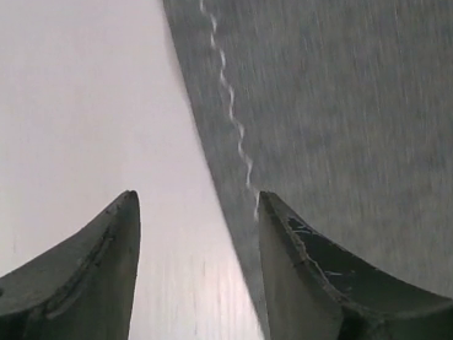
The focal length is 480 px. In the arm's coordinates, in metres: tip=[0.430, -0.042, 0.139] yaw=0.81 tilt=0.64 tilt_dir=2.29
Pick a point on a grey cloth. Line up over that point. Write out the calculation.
Grey cloth: at (393, 1)
Where the gripper would land: (187, 124)
Offset right in the picture ≈ 0.113 m
Offset up in the picture ≈ 0.067 m
Picture right, in the arm's axes = (cos(yaw), sin(yaw)) = (cos(0.81), sin(0.81)) = (0.689, 0.724)
Picture up, in the arm's axes = (-sin(yaw), cos(yaw)) = (-0.724, 0.689)
Move = offset right × picture right + offset up × picture up = 0.113 × (0.689, 0.724) + 0.067 × (-0.724, 0.689) = (0.029, 0.128) m
Goal = tip + move = (0.430, -0.042) + (0.029, 0.128) = (0.459, 0.086) m
Distance to move = √(0.029² + 0.128²) = 0.131 m
Lined up before moving (within 0.02 m)? 0.131 ≥ 0.02, so no
